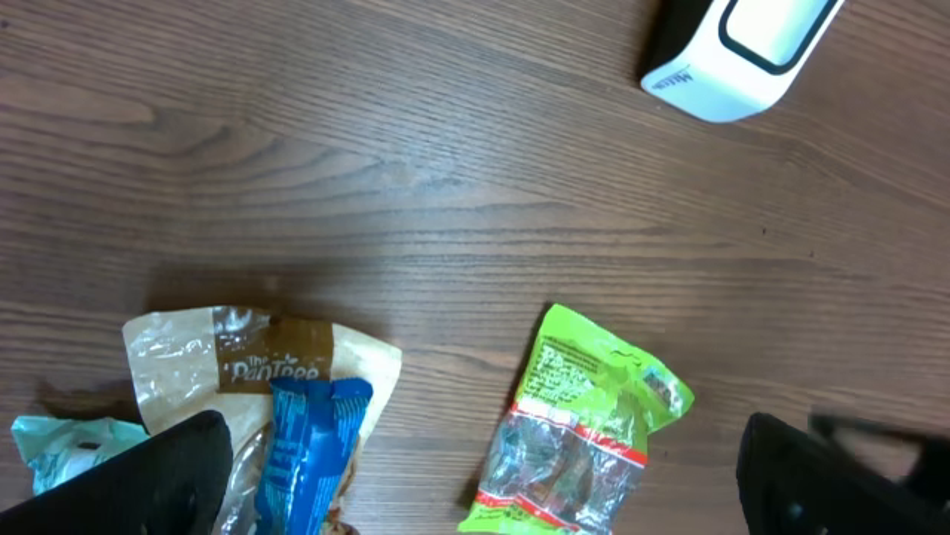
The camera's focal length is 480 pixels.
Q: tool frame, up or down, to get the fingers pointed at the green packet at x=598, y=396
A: down
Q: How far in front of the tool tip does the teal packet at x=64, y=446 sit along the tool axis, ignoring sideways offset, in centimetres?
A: 11.8 centimetres
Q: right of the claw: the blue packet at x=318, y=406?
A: no
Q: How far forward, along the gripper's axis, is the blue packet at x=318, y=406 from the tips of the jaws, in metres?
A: 0.138 metres
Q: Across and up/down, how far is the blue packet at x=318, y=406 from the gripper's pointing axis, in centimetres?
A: left by 8.9 centimetres / down by 11.7 centimetres
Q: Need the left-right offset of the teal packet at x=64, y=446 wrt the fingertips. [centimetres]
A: left by 22.3 centimetres
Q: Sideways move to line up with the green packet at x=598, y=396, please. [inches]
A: right by 3.9 inches
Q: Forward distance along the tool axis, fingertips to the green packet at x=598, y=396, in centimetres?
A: 23.5 centimetres
